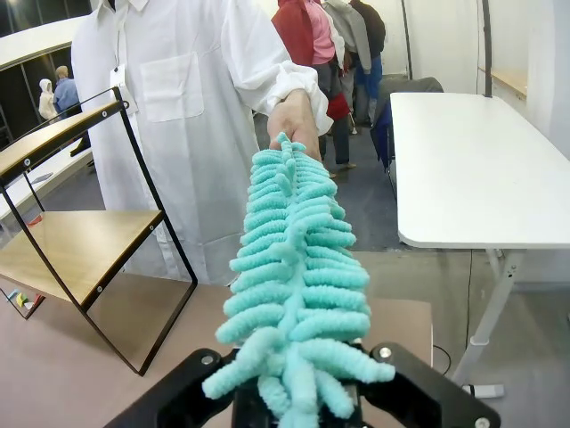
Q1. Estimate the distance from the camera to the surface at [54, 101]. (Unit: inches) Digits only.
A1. 143.4

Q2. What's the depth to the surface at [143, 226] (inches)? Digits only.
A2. 17.4

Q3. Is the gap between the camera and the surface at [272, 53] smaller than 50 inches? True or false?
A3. true

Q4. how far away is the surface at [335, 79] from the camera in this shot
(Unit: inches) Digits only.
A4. 84.8

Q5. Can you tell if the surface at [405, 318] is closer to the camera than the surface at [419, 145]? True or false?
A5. true

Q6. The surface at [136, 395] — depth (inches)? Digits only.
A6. 15.0

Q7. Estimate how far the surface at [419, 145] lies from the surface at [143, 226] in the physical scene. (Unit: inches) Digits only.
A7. 30.7

